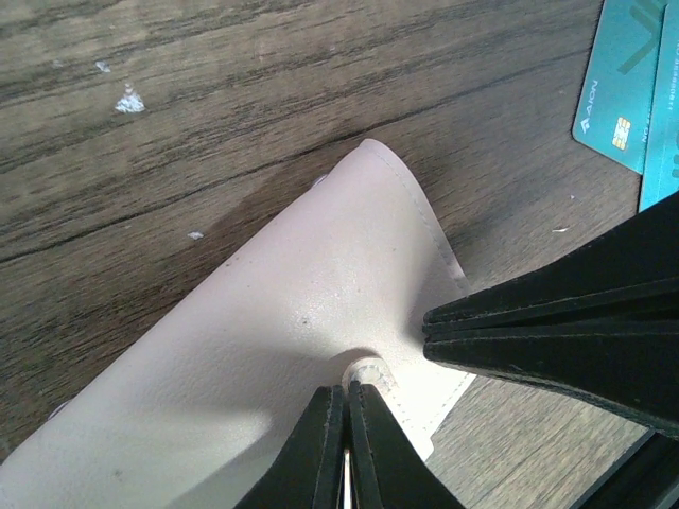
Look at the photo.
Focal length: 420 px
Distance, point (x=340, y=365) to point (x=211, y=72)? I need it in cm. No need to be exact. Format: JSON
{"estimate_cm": 7}
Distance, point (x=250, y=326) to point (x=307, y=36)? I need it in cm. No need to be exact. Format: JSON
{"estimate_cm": 7}
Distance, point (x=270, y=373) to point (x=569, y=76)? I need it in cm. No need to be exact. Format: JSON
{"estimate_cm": 14}
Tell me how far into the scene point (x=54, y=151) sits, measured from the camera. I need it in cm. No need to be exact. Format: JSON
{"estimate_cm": 8}
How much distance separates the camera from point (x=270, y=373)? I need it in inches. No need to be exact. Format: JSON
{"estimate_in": 3}
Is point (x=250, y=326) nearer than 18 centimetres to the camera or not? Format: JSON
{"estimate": true}
